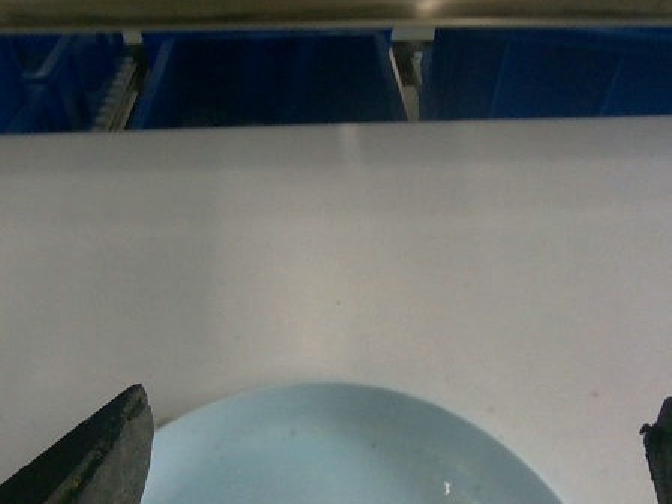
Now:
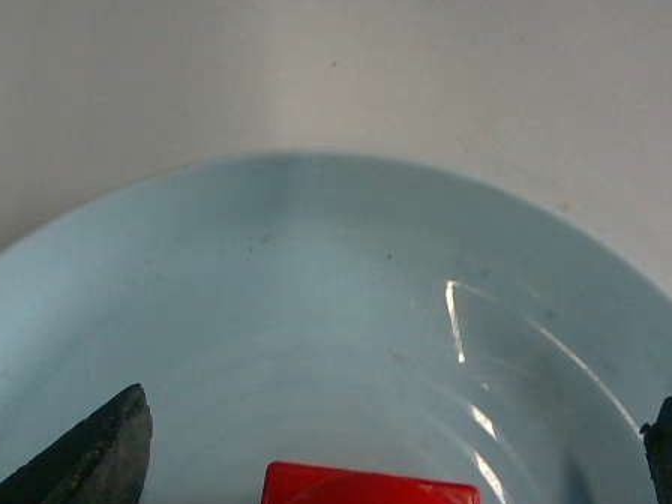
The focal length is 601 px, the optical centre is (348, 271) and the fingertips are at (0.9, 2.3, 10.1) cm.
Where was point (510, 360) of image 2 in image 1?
out of view
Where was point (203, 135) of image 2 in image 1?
[249, 353]
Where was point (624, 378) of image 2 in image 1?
out of view
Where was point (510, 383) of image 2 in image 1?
out of view
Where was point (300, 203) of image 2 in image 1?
[318, 410]
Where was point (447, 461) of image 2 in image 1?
out of view
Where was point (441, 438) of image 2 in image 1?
out of view
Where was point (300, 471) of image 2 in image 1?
out of view
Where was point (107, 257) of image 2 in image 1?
[191, 446]
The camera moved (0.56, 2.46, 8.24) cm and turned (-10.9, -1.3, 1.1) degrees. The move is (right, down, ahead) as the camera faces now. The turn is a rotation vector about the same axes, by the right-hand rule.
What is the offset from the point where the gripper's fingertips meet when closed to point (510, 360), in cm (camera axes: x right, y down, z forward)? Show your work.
In image 1: out of view, so can't triangulate
Depth by eye ≈ 12.9 cm
Right of the camera = (x - centre x) × depth / focal length = (510 - 348) × 12.9 / 601 = 3.5 cm
Down from the camera = (y - centre y) × depth / focal length = (360 - 271) × 12.9 / 601 = 1.9 cm
From the fingertips = (right, down, depth) - fingertips = (3.5, 1.9, 12.9) - (0.9, 2.3, 10.1) = (2.6, -0.4, 2.8) cm
If I closed now, would that point be between the fingertips? no
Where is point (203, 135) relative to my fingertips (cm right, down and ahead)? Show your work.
In image 1: (249, 353)
Lens distortion: small
Without the rotation = (249, 353) rotated by (10.9, 1.3, -1.1) degrees = (264, 240)
Parallax in y = 240 - 135 = 105 px
Pixels from centre = 240 - 271 = -31 px
Depth = (focal length × move down - pixels from centre × move ahead) / parallax = (601 × 2.46 - (-31) × 8.24) / 105 = (1478.46 - (-255.44)) / 105 = 1733.9 / 105 = 16.5 cm
Right of the camera = (x - centre x) × depth / focal length = (203 - 348) × 16.5 / 601 = -4.0 cm
Down from the camera = (y - centre y) × depth / focal length = (135 - 271) × 16.5 / 601 = -3.7 cm
From the fingertips = (right, down, depth) - fingertips = (-4.0, -3.7, 16.5) - (0.9, 2.3, 10.1) = (-4.9, -6.0, 6.4) cm
If I closed now, would that point be between the fingertips? no
